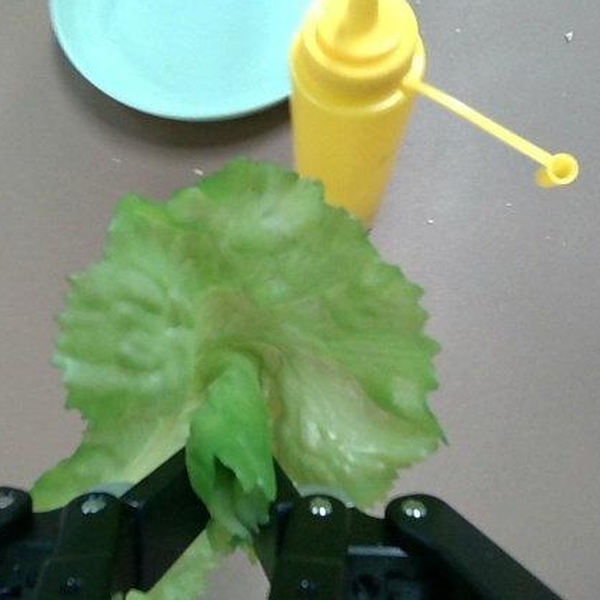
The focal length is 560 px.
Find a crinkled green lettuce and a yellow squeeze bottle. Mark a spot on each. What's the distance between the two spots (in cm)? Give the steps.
Crinkled green lettuce: pixel (243, 332), depth ≈ 15.7 cm
Yellow squeeze bottle: pixel (357, 57), depth ≈ 17.5 cm
Gap in the image plane ≈ 9.2 cm
Depth gap = 17.5 - 15.7 = 1.8 cm
Straight-line distance = √(gap in the image plane² + depth gap²) = √(9.2² + 1.8²) = 9.4 cm
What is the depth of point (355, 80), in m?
0.178
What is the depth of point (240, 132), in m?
0.340
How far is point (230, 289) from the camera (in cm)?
16.3
